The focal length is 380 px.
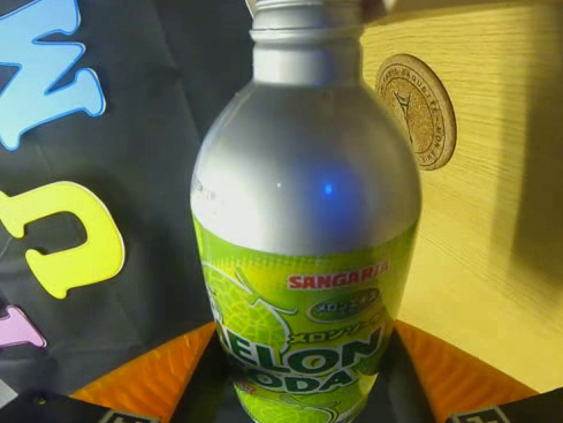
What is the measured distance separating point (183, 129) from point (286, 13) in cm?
64.9

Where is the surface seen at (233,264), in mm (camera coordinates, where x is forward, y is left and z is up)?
(89, 12, -15)

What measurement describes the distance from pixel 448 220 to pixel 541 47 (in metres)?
0.157

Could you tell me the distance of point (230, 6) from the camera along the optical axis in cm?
59.2

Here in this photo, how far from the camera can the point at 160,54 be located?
2.011 ft

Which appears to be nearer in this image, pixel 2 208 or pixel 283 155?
pixel 283 155

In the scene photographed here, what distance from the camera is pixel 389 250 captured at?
0.286 ft

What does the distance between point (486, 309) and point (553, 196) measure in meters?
0.123

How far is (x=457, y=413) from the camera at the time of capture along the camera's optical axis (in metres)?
0.073

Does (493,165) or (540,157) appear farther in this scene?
(493,165)

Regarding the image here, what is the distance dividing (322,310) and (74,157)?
72.7cm

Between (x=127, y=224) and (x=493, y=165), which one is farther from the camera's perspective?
(x=127, y=224)

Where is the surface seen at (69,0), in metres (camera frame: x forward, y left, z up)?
(0.531, 0.423, 0.448)

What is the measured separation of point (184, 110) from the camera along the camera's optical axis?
66.4 cm

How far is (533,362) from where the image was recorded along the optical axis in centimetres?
19.3

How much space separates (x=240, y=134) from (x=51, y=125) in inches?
28.67

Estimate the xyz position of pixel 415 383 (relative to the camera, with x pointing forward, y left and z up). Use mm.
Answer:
(97, -38, -60)

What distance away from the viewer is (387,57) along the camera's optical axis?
232 millimetres

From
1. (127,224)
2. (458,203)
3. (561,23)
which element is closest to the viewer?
(561,23)

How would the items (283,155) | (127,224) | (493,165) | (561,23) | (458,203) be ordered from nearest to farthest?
(283,155)
(561,23)
(493,165)
(458,203)
(127,224)

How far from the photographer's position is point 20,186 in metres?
0.663

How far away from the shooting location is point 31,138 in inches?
24.87
